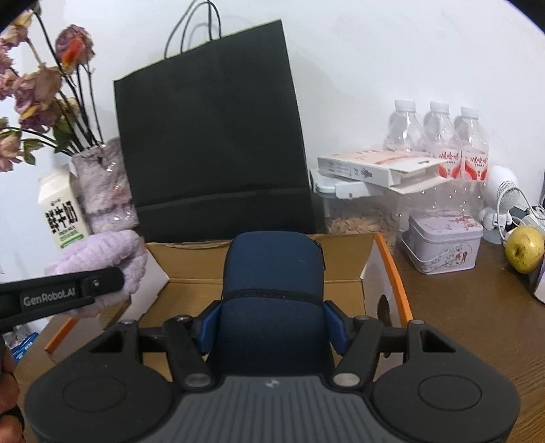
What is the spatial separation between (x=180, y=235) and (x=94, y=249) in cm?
18.3

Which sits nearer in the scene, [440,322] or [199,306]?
[440,322]

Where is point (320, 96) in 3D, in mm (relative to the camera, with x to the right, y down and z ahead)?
(70, -224, 329)

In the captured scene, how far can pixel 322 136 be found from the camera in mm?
360

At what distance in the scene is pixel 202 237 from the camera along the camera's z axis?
338 millimetres

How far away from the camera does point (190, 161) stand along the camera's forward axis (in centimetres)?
29.3

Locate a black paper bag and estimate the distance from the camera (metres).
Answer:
[211, 136], 0.273 metres

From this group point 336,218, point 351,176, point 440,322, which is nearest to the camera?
point 440,322

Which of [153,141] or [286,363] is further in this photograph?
[153,141]

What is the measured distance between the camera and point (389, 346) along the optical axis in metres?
0.083

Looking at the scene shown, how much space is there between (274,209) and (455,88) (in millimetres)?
369

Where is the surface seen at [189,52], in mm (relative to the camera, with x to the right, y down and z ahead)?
(-101, -233, 226)

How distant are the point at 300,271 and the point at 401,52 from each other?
382 mm

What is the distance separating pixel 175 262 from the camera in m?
0.352

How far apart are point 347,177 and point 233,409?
28.7cm

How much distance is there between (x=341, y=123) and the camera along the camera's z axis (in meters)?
0.345

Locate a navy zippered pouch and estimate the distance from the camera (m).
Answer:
[273,273], 0.141 m

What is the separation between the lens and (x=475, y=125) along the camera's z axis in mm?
273

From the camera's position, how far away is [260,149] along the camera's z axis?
0.885 ft
